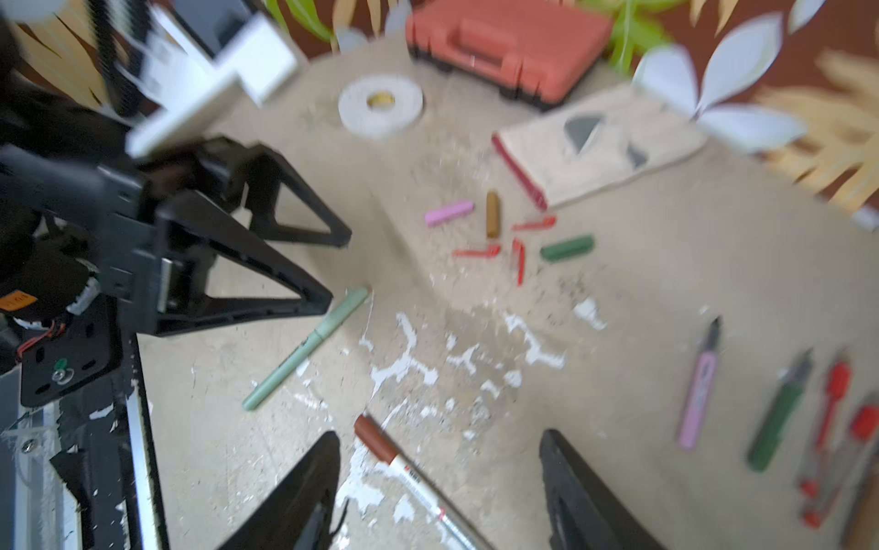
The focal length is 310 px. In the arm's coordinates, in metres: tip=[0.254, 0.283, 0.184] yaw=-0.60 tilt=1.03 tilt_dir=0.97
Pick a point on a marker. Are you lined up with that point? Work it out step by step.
Marker: pixel (770, 434)
Spot straight below the gripper: (440, 471)
Error right in the picture ≈ 0.257 m
Error up in the picture ≈ 0.024 m
Picture right, in the arm's axes = (cos(yaw), sin(yaw)) = (cos(-0.60), sin(-0.60)) = (0.825, -0.565)
Picture up, in the arm's axes = (-sin(yaw), cos(yaw)) = (0.565, 0.825)
Move = error right × picture right + error up × picture up = 0.257 × (0.825, -0.565) + 0.024 × (0.565, 0.825) = (0.226, -0.125) m
Goal = tip + move = (0.254, 0.283) + (0.226, -0.125) = (0.480, 0.158) m
Distance to move = √(0.226² + (-0.125)²) = 0.258 m
Lined up (within 0.02 m)? 0.258 ≥ 0.02, so no
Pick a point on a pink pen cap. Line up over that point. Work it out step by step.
Pink pen cap: pixel (462, 209)
Spot straight below the gripper: (440, 471)
Error right in the picture ≈ 0.025 m
Error up in the picture ≈ 0.239 m
Picture right, in the arm's axes = (cos(yaw), sin(yaw)) = (cos(-0.60), sin(-0.60)) = (0.825, -0.565)
Picture up, in the arm's axes = (-sin(yaw), cos(yaw)) = (0.565, 0.825)
Move = error right × picture right + error up × picture up = 0.025 × (0.825, -0.565) + 0.239 × (0.565, 0.825) = (0.156, 0.183) m
Goal = tip + move = (0.254, 0.283) + (0.156, 0.183) = (0.410, 0.466) m
Distance to move = √(0.156² + 0.183²) = 0.240 m
Already lined up (within 0.02 m)? 0.240 ≥ 0.02, so no
